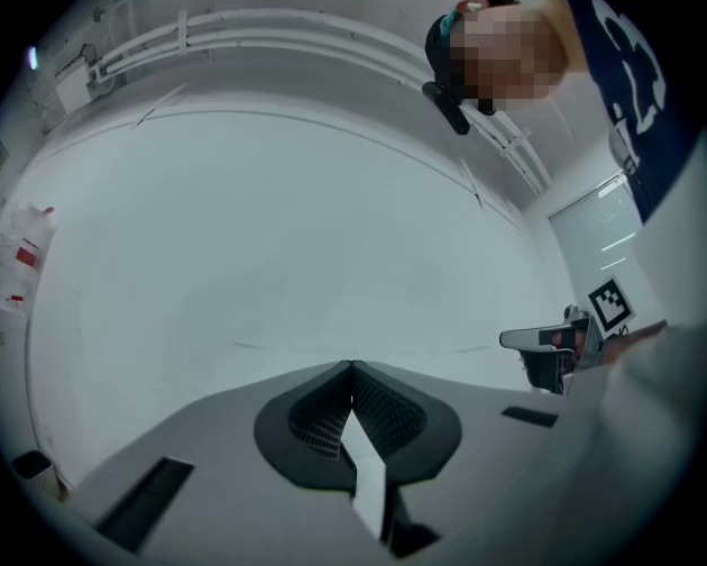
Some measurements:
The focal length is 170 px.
Camera distance of pixel column 328, row 299, in centimetres? Round it. Answer in JSON. Answer: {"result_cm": 47}
Depth comparison between pixel column 239, row 354 and pixel column 374, row 334: which is farther? Answer in JSON. Answer: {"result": "pixel column 374, row 334"}
Taking pixel column 334, row 339 as the closer one, how much farther is pixel column 271, row 182, in centimetres? Round it. Answer in JSON. Answer: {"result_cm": 7}
Which is more close to camera, pixel column 366, row 243 or pixel column 284, row 321? Answer in JSON. Answer: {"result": "pixel column 284, row 321"}
